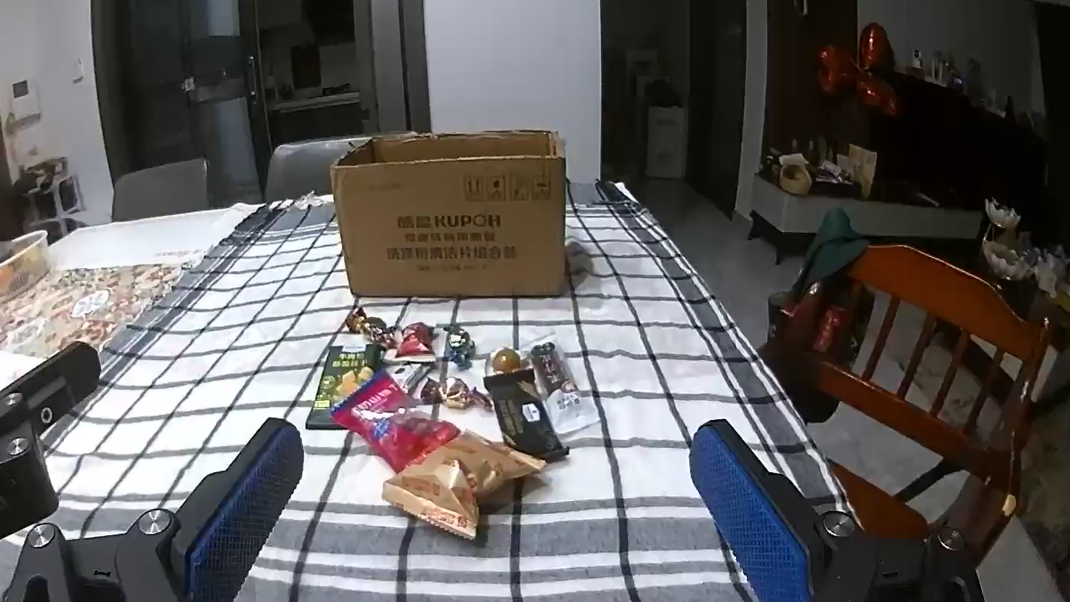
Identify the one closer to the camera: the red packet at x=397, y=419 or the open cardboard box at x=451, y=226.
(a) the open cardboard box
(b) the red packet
(b)

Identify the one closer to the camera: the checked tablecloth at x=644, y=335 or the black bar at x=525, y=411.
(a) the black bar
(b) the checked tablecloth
(a)

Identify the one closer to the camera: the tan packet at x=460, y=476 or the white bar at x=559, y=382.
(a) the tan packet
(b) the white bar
(a)

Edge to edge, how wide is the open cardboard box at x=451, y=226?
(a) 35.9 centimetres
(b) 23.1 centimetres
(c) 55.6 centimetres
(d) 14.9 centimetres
(b)

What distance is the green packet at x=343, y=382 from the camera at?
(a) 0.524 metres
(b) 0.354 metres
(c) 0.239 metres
(b)

